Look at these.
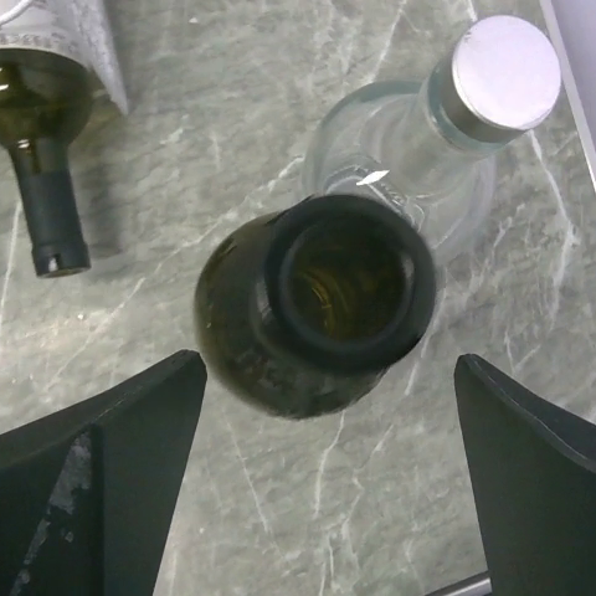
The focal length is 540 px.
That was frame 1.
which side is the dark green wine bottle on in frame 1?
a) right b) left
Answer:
b) left
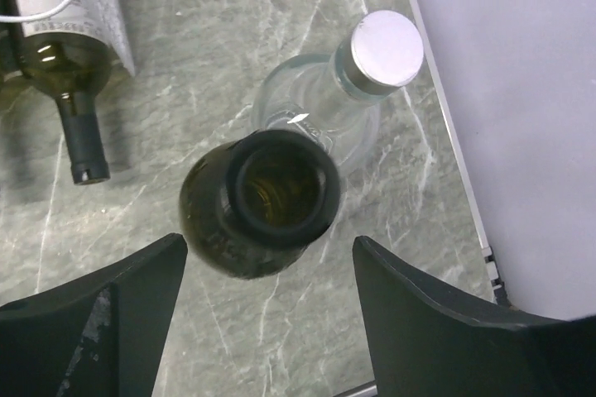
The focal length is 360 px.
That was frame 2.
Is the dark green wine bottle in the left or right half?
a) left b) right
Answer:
a) left
